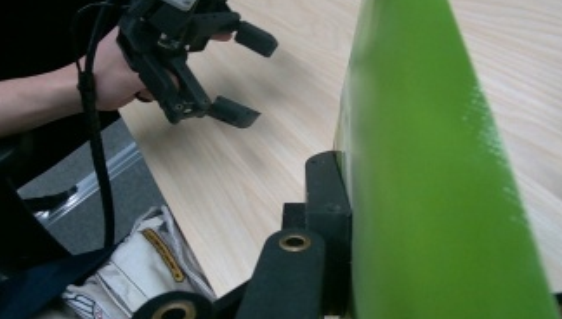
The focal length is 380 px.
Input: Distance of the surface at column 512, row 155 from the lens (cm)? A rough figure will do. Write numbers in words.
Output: Twenty-six centimetres
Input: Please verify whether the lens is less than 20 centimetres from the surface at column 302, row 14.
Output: No
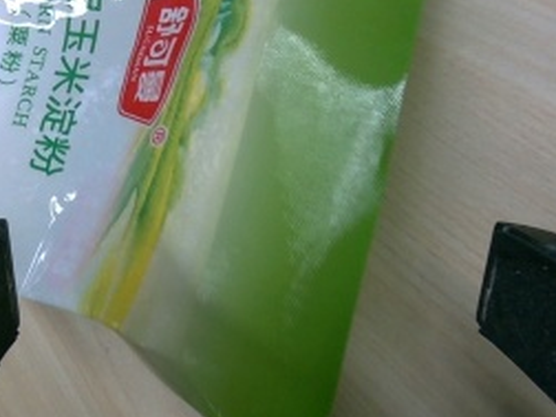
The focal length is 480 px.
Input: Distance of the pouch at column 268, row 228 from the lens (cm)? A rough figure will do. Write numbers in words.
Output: Ten centimetres
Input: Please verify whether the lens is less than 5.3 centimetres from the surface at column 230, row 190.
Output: No
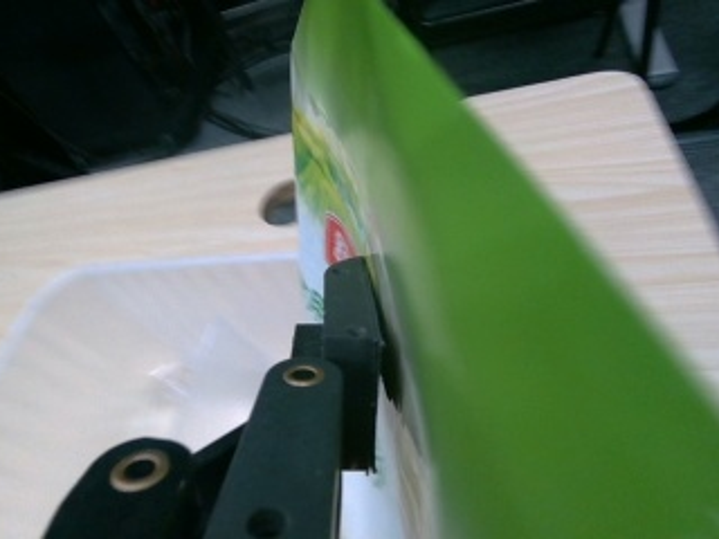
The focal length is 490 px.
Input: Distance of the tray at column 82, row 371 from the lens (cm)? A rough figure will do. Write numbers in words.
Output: Twenty-five centimetres
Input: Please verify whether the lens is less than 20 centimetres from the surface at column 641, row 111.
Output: No
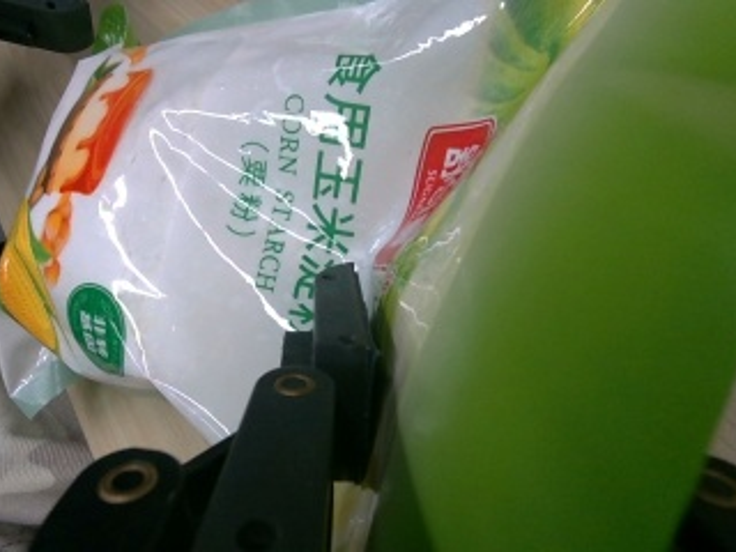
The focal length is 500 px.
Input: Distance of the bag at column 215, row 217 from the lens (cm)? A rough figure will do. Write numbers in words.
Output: Twelve centimetres
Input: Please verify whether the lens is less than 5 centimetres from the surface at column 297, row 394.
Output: No
